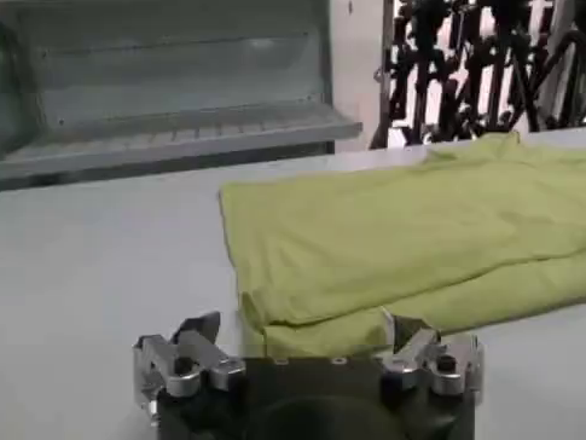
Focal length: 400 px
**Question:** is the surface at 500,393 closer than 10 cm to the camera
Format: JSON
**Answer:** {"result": false}

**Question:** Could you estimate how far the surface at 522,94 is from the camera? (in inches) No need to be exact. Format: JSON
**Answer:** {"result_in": 52}

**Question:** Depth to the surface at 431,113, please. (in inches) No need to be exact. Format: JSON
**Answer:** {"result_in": 46}

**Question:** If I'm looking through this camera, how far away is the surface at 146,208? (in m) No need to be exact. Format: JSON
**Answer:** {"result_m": 0.44}

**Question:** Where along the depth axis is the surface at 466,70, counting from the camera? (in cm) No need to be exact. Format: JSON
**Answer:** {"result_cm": 119}

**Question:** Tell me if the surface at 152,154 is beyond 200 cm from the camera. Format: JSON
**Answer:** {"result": false}

